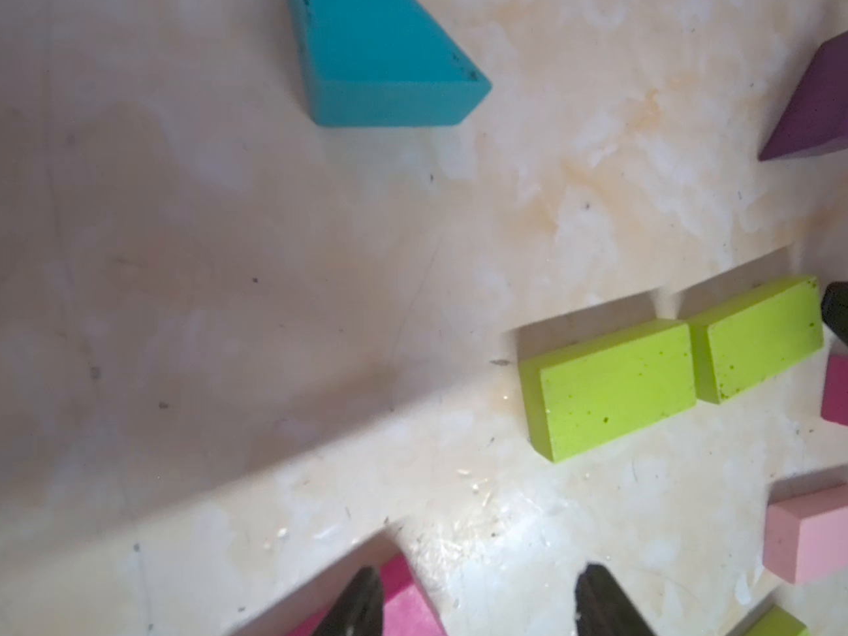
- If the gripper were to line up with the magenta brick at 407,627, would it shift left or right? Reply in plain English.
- The magenta brick at 407,627? left.
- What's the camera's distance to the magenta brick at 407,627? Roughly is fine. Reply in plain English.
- That's 125 mm.
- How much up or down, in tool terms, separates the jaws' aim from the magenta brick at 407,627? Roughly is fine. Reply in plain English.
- 36 mm down in the tool frame.
